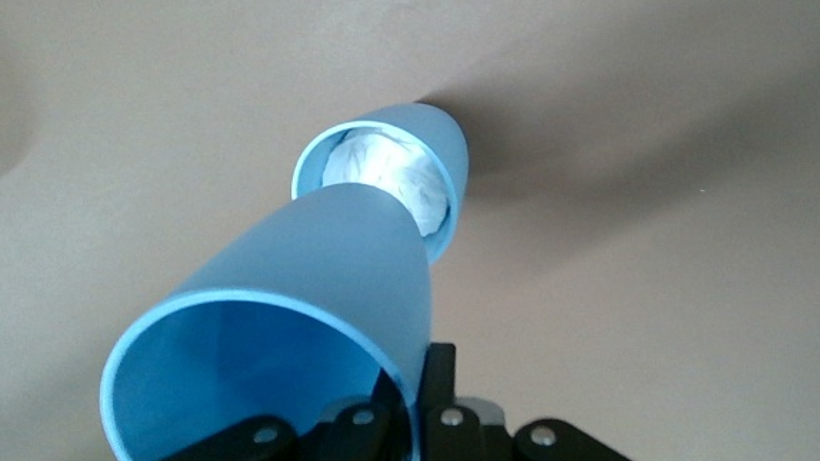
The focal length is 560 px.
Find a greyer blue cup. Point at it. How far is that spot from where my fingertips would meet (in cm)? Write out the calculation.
Where the fingertips would meet: pixel (424, 377), depth ≈ 16.4 cm
Greyer blue cup: pixel (287, 327), depth ≈ 20.4 cm
Ahead = object depth - fingertip depth = 20.4 - 16.4 = 4.0 cm
Right of the fingertips ≈ -5.3 cm
Down from the fingertips ≈ -0.4 cm
Straight-line distance = √(ahead² + right² + down²) = √(4.0² + (-5.3)² + (-0.4)²) = 6.7 cm
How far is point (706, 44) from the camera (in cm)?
30.6
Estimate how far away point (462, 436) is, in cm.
11.1
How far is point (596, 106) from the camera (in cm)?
32.7
